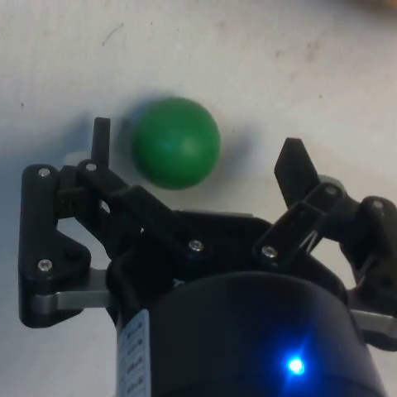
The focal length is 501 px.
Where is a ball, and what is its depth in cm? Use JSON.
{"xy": [175, 143], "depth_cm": 22.5}
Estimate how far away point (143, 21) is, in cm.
22.8
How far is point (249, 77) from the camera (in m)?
0.25
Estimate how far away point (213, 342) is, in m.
0.11
